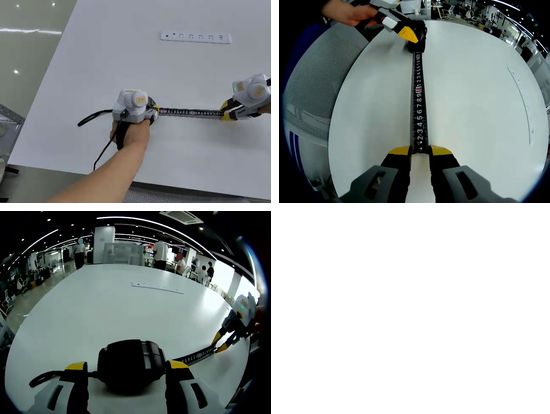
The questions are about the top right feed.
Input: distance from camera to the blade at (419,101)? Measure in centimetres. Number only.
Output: 13.9
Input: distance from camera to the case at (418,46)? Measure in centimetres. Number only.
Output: 19.4
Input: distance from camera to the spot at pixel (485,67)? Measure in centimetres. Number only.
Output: 19.1
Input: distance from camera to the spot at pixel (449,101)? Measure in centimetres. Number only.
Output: 15.5
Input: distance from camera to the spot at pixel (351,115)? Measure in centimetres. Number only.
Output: 15.5
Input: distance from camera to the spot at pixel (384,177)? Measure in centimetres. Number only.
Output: 4.5
